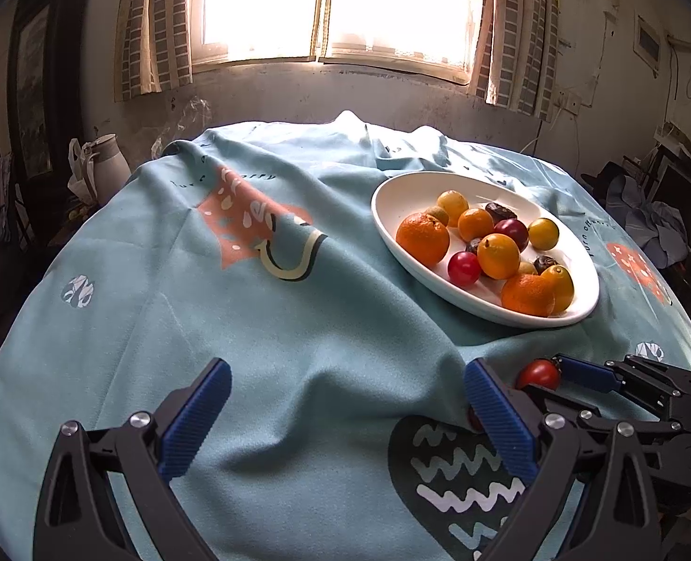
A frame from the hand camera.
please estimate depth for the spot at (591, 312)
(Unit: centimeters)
approx. 18.0 centimeters
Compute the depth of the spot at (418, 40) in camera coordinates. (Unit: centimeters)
approx. 72.9 centimeters
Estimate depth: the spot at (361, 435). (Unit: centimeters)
approx. 14.6 centimeters
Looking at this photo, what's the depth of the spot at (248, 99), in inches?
approx. 34.3 inches
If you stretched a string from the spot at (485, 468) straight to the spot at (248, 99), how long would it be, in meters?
approx. 1.155 meters
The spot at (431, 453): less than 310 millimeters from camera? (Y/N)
Y
